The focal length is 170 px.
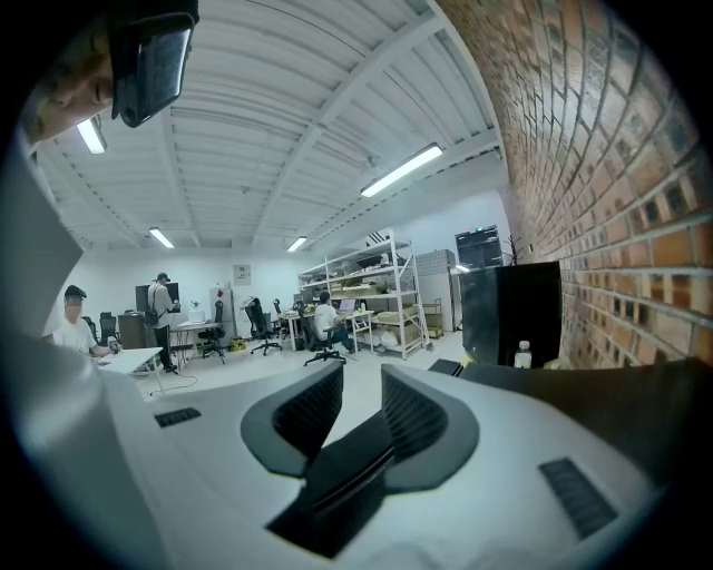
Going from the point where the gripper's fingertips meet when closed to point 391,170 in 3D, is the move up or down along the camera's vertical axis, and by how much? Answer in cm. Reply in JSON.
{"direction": "up", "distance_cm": 138.0}

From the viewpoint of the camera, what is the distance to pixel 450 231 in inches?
137.58

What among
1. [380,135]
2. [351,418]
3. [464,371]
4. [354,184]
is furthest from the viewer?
[354,184]

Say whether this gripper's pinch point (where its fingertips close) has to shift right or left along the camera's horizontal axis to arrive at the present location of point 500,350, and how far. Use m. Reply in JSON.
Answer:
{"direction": "right", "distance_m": 0.596}

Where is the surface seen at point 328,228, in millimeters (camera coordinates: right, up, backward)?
(-774, 1345, -4221)

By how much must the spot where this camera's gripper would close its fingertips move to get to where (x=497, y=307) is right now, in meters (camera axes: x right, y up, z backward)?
(0.568, -0.058, -0.449)

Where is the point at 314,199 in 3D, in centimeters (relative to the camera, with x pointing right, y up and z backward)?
(-84.8, 158.6, -306.0)

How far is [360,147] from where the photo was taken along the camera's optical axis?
1.84 metres

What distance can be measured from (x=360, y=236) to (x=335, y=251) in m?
1.18

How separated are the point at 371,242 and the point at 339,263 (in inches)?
58.78

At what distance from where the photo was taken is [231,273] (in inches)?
154.67

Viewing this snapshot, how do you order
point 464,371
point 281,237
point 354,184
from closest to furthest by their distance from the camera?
point 464,371 → point 354,184 → point 281,237

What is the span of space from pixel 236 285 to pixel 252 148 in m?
3.61

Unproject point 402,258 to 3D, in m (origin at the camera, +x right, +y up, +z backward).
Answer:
(0.772, 0.370, -2.812)

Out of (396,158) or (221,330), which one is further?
(221,330)

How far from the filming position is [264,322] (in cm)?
309.3

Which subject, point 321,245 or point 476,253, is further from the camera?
point 321,245

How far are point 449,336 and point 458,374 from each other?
139.88 inches

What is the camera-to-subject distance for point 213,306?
339.7 cm

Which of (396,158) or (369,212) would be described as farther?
(369,212)

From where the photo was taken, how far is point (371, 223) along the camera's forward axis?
11.948 feet

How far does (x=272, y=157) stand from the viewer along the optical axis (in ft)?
5.80

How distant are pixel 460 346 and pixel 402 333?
1118mm

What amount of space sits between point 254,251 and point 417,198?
4.37 m

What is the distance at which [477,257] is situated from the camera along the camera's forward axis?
3256 mm

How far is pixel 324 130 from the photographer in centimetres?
131.3

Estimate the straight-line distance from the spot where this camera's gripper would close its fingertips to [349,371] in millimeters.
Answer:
2550
